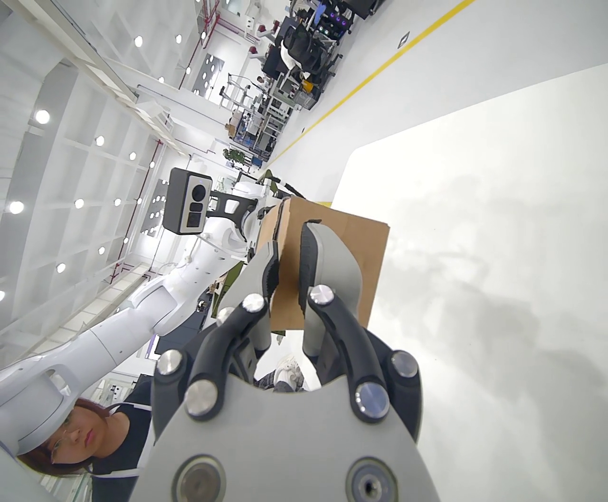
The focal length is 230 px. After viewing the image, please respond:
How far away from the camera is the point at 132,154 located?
200.05 inches

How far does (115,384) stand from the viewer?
370.0 centimetres

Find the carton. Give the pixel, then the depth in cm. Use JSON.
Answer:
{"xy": [361, 247], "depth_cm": 16.4}

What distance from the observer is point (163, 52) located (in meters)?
4.646

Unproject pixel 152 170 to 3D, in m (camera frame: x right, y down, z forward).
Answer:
(-3.746, -1.681, 5.712)

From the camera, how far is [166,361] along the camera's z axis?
0.224 feet

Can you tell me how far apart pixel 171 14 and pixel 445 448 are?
6949 millimetres

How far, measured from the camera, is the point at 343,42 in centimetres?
335.8

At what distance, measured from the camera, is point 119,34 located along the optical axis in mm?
3501

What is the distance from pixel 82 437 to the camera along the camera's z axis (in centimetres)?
52.4

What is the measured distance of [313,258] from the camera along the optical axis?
4.18 inches

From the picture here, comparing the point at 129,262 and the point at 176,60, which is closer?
the point at 176,60

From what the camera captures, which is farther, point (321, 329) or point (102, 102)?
point (102, 102)

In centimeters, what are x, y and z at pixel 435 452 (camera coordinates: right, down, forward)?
(15.7, 24.7, 23.3)

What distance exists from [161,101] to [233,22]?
9.770 feet

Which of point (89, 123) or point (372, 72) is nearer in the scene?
point (372, 72)

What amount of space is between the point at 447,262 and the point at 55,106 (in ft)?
16.925
